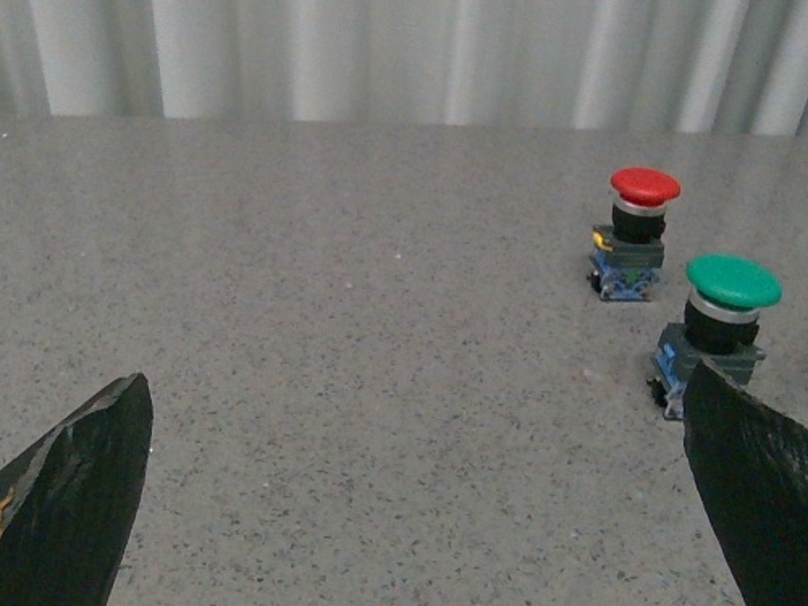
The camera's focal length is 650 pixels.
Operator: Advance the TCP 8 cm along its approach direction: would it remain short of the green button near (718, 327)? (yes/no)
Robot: Yes
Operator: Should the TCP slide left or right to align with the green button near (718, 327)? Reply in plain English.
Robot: To reach the green button near (718, 327), the hand has to go right.
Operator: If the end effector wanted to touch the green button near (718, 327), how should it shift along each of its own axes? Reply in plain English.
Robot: The hand-frame displacement from the fingertips to the green button near (718, 327) is 15.6 cm right, 10.1 cm down and 15.2 cm forward.
